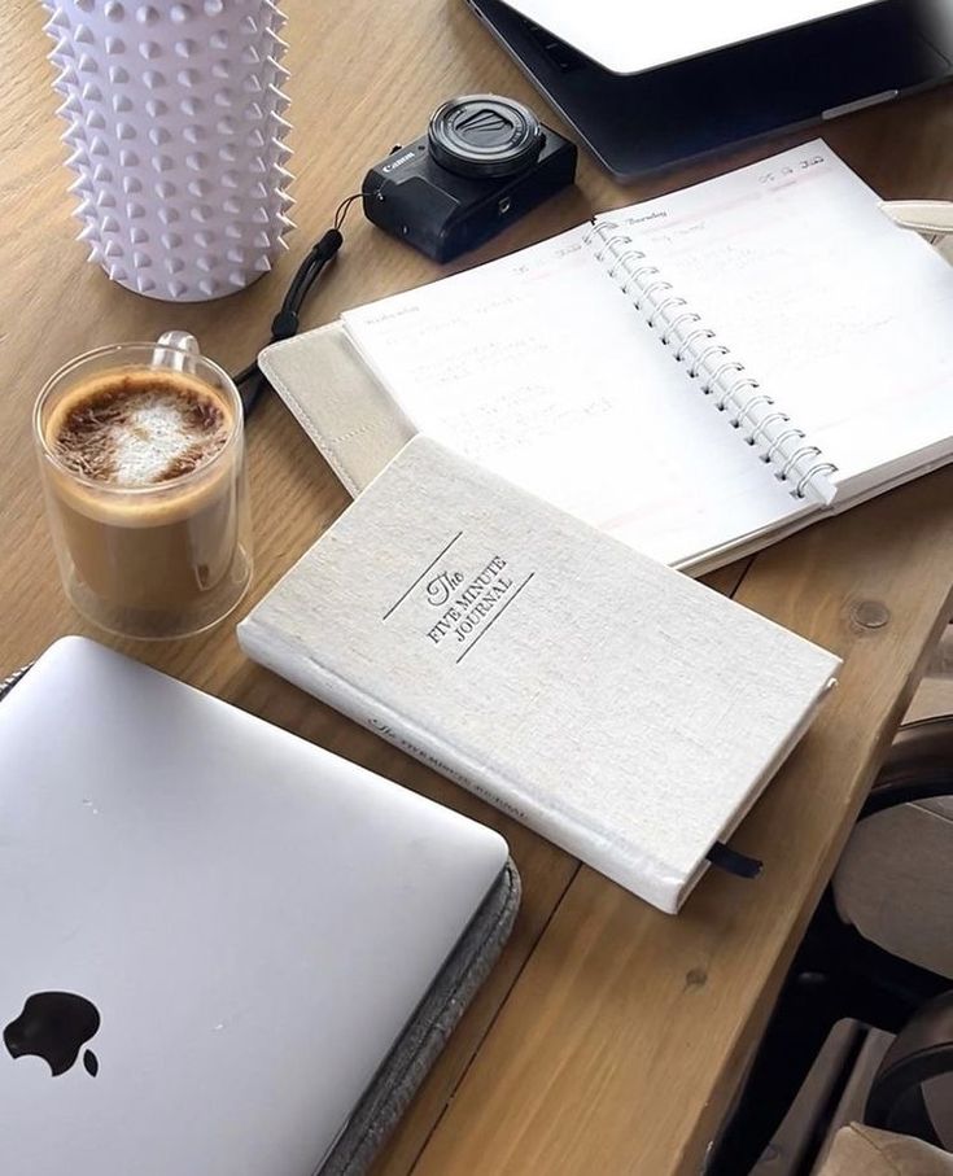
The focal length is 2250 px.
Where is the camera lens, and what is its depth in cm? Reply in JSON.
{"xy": [484, 135], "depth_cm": 103.0}
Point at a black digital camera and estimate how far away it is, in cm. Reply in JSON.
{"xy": [467, 176], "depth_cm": 102.4}
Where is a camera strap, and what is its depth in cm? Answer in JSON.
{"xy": [293, 304], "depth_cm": 100.4}
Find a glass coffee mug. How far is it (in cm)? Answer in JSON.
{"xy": [145, 486], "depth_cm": 84.6}
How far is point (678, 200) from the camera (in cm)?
104.5
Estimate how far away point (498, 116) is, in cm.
103.9
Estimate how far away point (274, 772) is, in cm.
83.1
